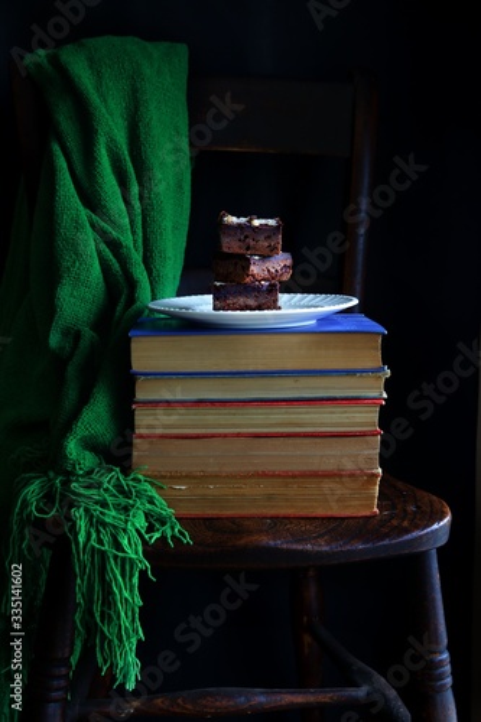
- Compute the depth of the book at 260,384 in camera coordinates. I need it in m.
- 1.3 metres from the camera.
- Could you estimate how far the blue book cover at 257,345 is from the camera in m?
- Looks like 1.3 metres.
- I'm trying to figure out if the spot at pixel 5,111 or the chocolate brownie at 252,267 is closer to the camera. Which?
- The closer one is the chocolate brownie at 252,267.
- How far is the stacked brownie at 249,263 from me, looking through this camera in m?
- About 1.4 metres from the camera.
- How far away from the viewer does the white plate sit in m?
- 1.3 metres from the camera.
